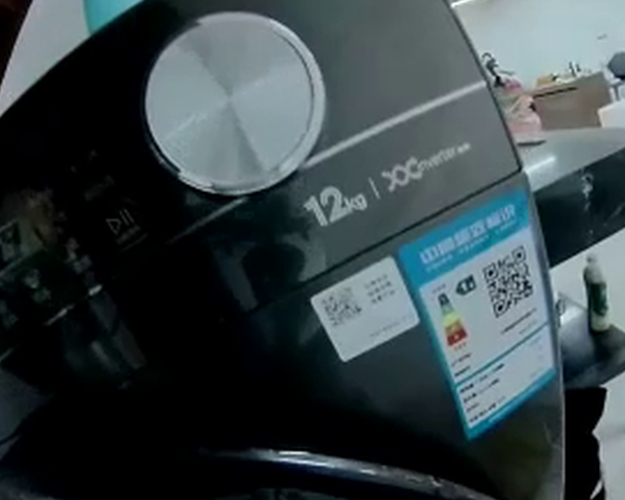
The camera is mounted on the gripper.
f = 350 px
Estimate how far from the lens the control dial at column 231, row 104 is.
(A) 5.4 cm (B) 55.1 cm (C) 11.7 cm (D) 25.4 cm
C
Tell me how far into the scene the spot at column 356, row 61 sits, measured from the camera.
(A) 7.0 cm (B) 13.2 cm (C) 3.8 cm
B
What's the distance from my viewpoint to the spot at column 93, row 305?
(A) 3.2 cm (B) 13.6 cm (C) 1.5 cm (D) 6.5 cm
B
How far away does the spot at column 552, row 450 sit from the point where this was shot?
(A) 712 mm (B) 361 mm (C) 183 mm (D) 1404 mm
C
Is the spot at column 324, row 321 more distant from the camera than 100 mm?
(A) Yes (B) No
A
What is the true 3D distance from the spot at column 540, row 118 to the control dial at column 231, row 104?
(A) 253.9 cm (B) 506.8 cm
B
